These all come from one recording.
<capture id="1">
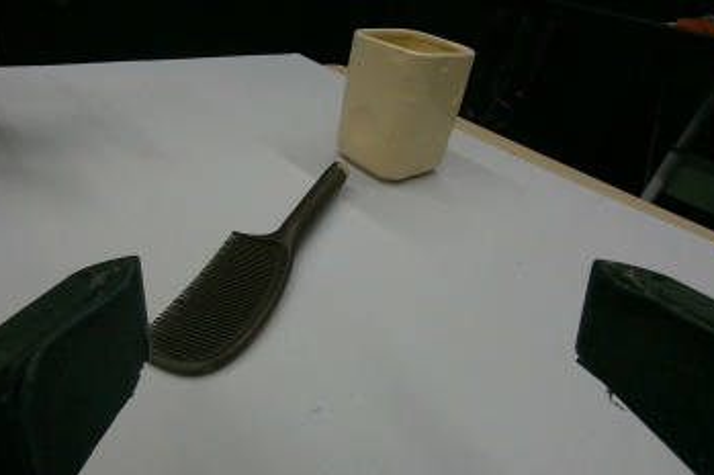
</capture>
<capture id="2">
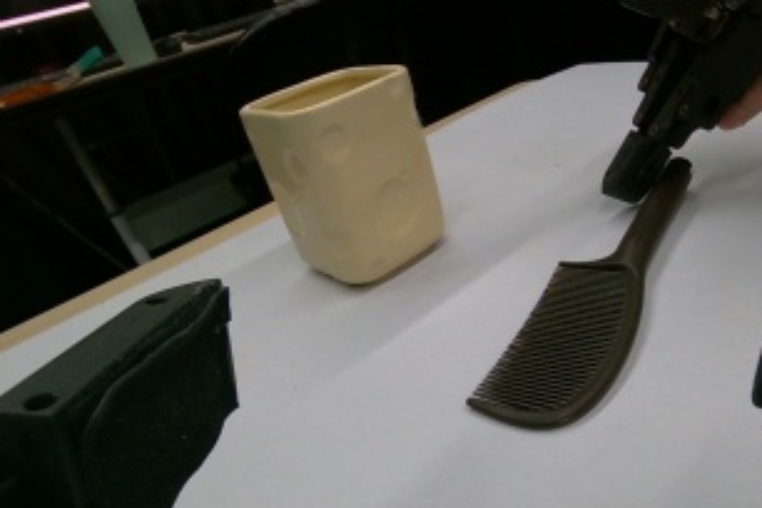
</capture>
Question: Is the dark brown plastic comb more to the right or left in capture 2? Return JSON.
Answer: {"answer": "right"}

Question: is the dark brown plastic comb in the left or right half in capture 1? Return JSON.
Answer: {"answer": "left"}

